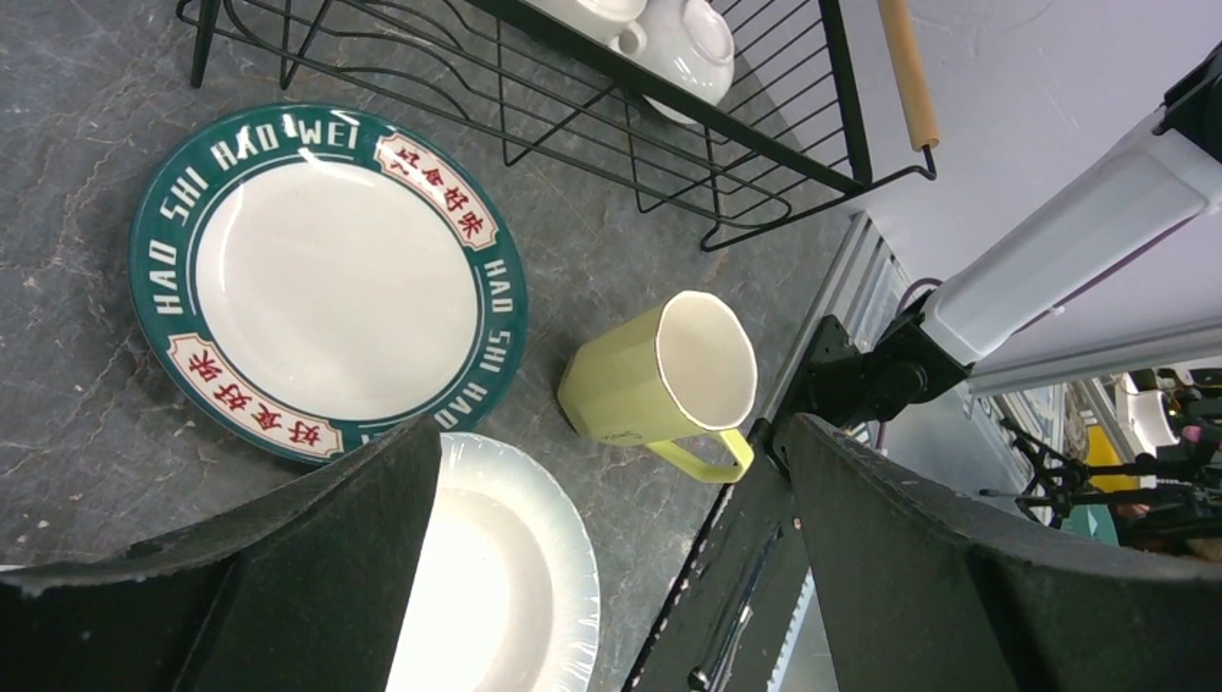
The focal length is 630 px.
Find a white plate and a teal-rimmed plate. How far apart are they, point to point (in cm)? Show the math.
White plate: at (497, 635), depth ≈ 34.1 cm
Teal-rimmed plate: at (329, 280), depth ≈ 33.4 cm
Difference in the image plane ≈ 21.4 cm
Depth difference = 34.1 - 33.4 = 0.7 cm
Total distance = √(difference in the image plane² + depth difference²) = √(21.4² + 0.7²) = 21.4 cm
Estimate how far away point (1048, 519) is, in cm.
85.6
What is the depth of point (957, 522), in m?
0.08
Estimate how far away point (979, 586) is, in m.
0.07
